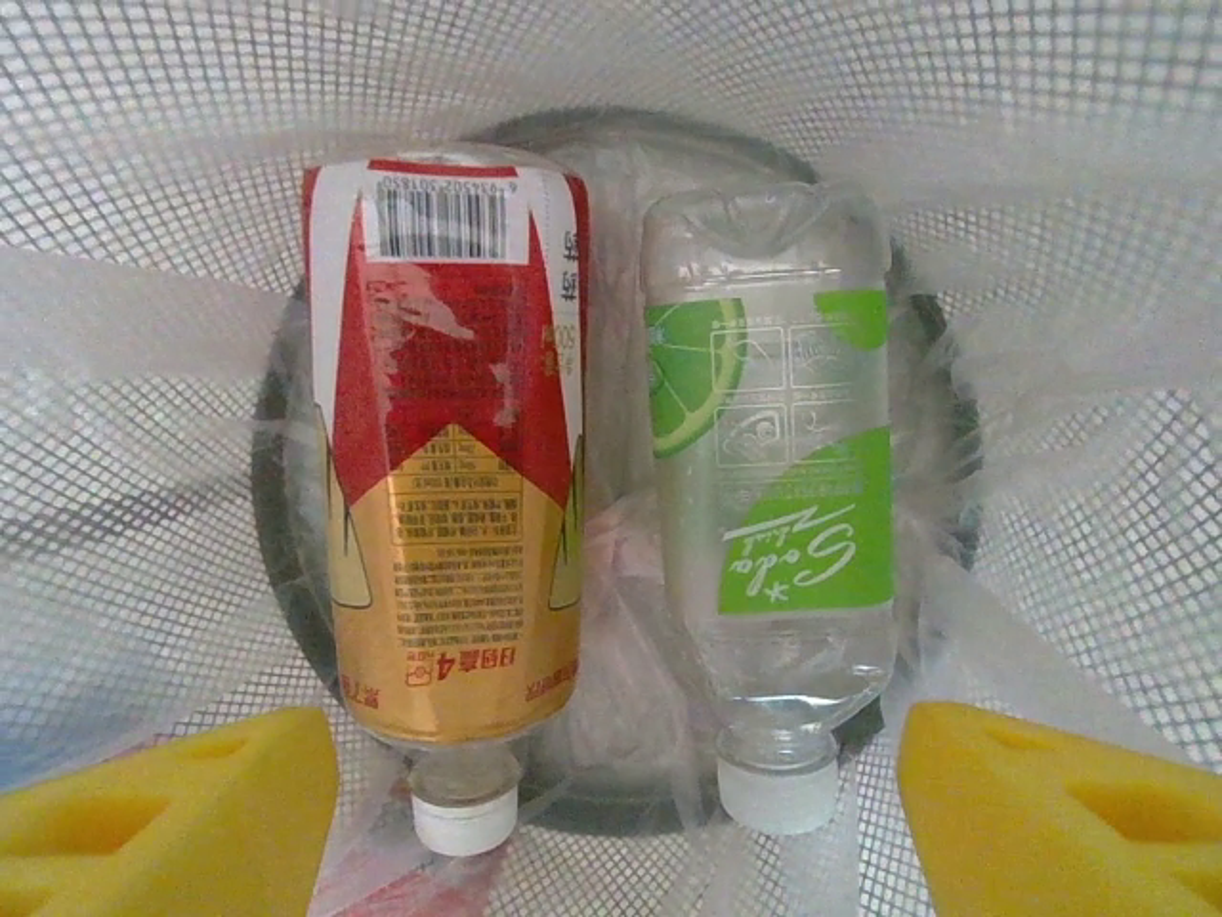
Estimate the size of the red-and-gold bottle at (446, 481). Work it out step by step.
Real size ≈ 18.3 cm
Endpoints: (446, 149), (446, 854)
Size in the image = 854 − 149 = 705 px
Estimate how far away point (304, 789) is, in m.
0.085
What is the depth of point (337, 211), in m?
0.161
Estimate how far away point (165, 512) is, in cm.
19.8
